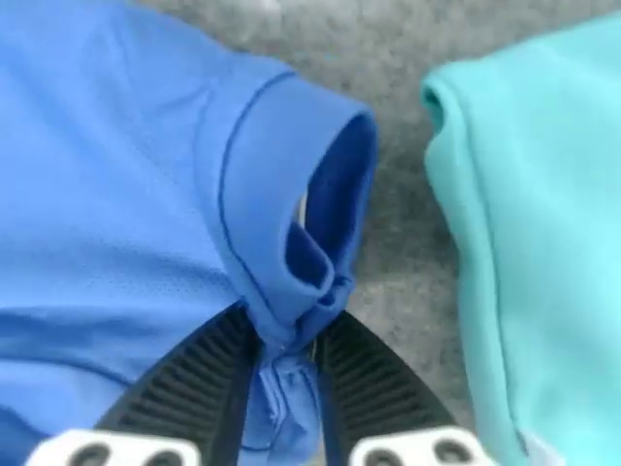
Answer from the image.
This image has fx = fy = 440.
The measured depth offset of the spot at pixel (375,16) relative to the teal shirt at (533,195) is 21 mm.
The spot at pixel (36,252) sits 122 mm from the camera.
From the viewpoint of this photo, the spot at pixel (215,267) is 125 mm away.
